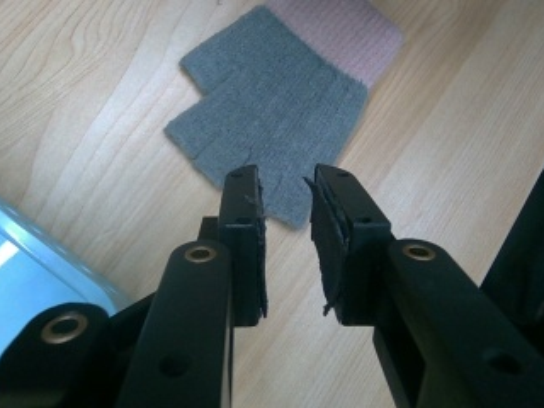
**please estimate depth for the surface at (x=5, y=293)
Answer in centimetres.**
18.1

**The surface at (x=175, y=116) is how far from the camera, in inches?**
8.5

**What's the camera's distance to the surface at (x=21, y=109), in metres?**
0.202

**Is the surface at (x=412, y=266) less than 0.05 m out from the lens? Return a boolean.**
False

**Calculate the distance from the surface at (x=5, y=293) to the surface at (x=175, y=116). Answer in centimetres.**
12.8

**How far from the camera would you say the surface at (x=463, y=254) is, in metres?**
0.225

